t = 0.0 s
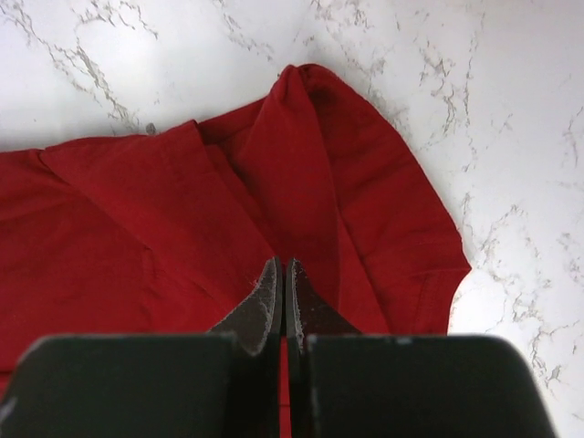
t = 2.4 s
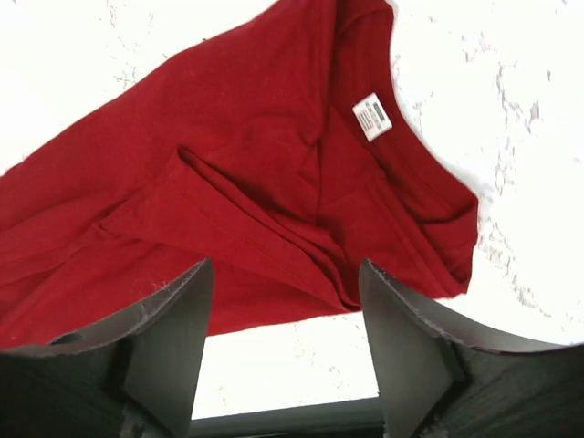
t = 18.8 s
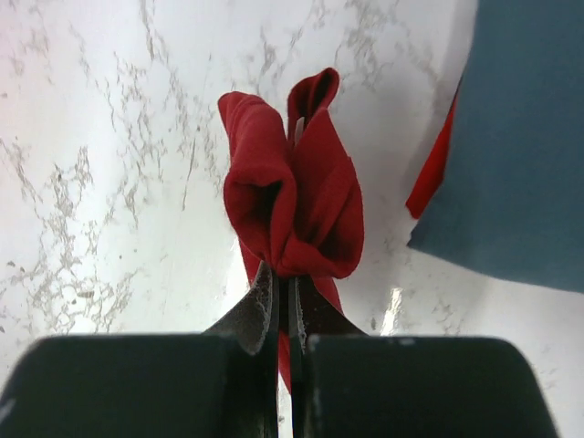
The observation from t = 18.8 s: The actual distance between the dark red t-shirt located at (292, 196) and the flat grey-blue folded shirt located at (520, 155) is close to 203 millimetres.
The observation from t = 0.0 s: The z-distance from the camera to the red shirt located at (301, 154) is 224 millimetres.
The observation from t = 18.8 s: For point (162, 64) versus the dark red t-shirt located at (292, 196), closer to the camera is the dark red t-shirt located at (292, 196).
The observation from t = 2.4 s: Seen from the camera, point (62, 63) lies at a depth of 329 millimetres.
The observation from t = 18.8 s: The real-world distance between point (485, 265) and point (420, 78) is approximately 204 millimetres.
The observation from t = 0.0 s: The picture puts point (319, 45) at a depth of 223 millimetres.
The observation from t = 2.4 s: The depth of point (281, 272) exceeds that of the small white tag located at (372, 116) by 38 millimetres.
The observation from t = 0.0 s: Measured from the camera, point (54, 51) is 240 millimetres away.
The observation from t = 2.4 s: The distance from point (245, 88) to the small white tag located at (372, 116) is 96 millimetres.
